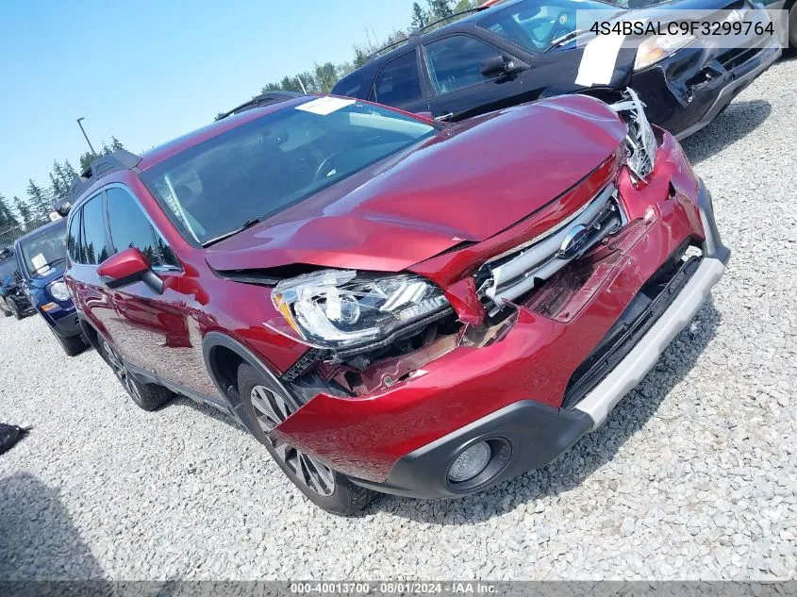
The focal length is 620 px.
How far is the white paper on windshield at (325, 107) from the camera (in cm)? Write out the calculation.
Edge pixels: (300, 110), (355, 101)
Physical size ≈ 34.6 cm
Size in pixels = √((355 - 300)² + (110 - 101)²) = 56 px
Depth = focal length · physical size / size in pixels = 620 · 34.6 / 56 = 383.1 cm
